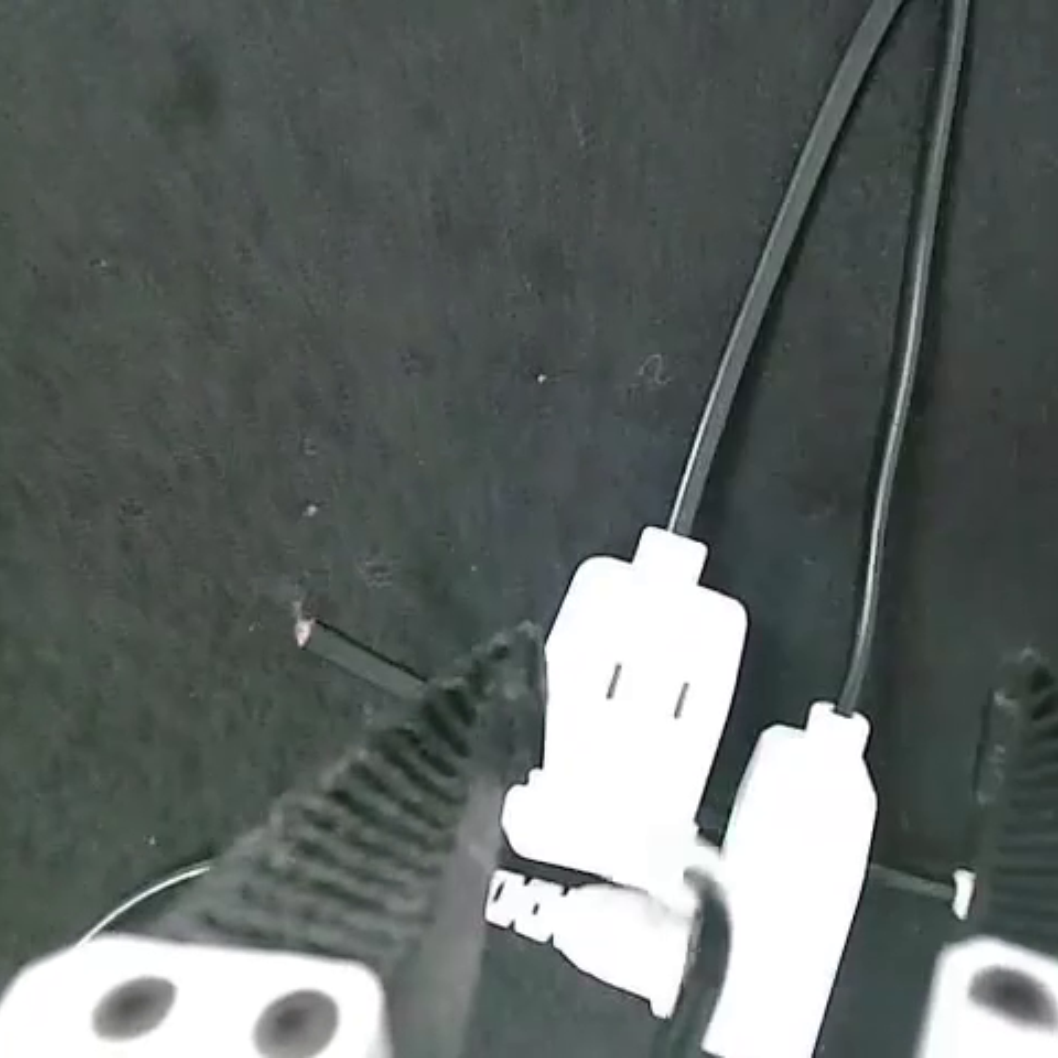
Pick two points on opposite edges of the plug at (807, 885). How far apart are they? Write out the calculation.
Real size ≈ 2.2 cm
Edge pixels: (718, 870), (859, 894)
Apparent size = √((859 − 718)² + (894 − 870)²) = 143 px
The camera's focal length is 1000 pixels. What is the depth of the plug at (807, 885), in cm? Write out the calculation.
Distance = focal length × real size ÷ apparent size = 1000 × 2.2 ÷ 143 = 15.4 cm
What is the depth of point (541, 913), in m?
0.172
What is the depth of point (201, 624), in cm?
17.9
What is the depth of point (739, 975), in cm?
15.4
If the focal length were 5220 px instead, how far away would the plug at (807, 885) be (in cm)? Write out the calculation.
Distance = focal length × real size ÷ apparent size = 5220 × 2.2 ÷ 143 = 80.3 cm
